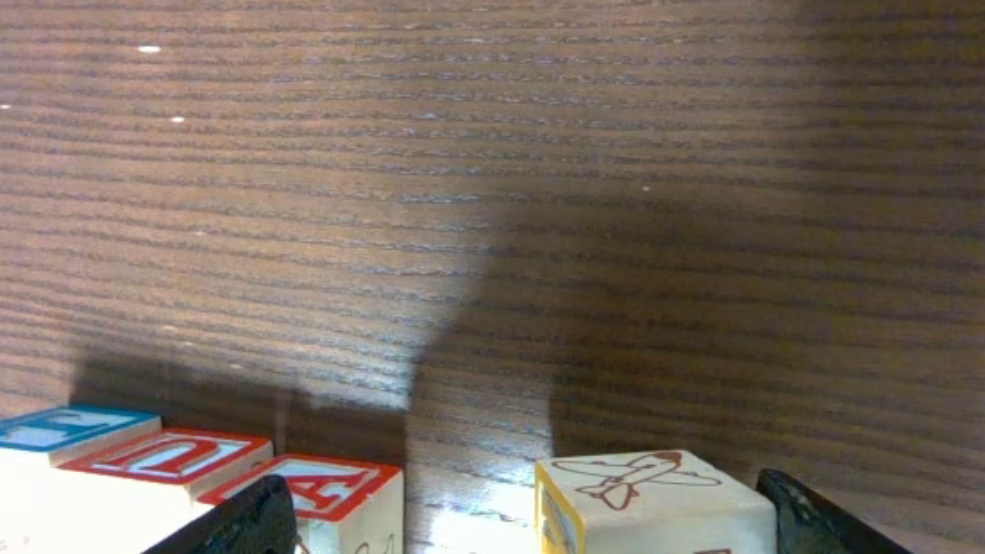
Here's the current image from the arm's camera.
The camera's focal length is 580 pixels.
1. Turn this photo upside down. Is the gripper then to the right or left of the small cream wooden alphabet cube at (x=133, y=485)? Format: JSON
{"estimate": "left"}
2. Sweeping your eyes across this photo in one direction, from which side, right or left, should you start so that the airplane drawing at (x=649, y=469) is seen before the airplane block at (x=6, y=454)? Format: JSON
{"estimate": "right"}
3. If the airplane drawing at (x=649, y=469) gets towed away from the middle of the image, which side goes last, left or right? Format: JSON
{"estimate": "left"}
